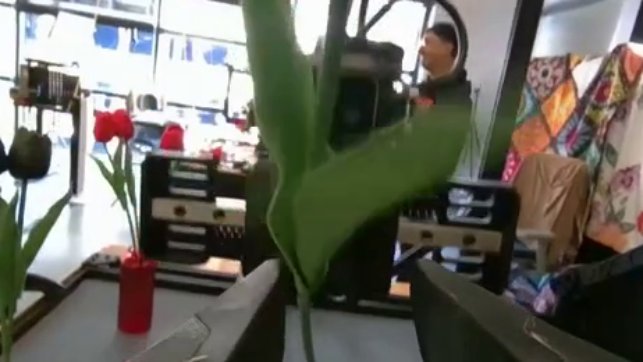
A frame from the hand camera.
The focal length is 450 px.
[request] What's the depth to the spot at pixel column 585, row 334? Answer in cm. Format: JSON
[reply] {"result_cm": 93.4}
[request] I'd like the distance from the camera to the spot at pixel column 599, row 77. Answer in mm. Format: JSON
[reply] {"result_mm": 2736}
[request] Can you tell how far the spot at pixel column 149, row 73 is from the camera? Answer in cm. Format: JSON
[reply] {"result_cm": 444.3}
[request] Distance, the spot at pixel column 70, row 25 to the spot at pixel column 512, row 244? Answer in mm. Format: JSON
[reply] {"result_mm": 4985}
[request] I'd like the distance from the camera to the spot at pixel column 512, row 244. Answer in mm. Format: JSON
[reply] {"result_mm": 223}
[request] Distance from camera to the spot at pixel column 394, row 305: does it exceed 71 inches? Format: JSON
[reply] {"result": false}
